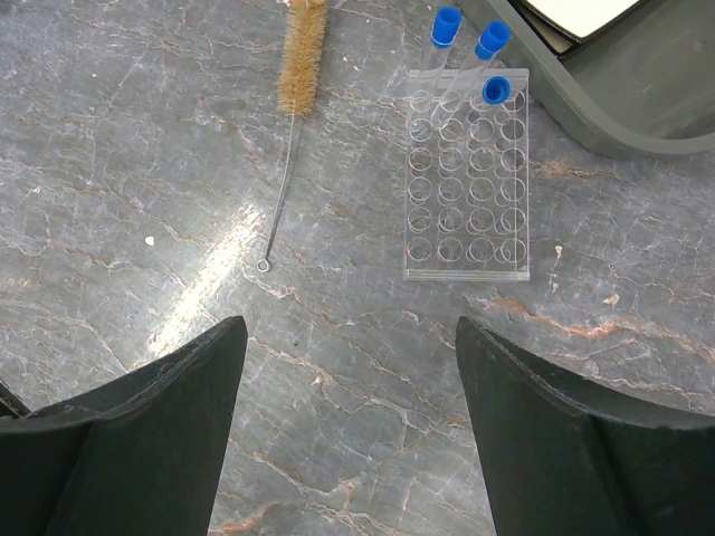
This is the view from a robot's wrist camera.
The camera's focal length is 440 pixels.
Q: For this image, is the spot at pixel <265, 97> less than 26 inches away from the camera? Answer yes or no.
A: Yes
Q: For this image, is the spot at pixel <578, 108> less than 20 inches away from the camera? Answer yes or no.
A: Yes
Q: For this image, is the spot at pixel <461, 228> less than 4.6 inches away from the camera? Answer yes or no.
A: No
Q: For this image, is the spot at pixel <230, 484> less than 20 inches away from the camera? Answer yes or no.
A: Yes
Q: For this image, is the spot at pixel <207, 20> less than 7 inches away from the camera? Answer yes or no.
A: No
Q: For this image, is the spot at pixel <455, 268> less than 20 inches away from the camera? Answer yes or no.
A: Yes
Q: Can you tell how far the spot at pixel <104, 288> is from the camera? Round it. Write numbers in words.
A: Twelve inches
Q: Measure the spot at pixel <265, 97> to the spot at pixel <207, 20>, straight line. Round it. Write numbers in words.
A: Three inches
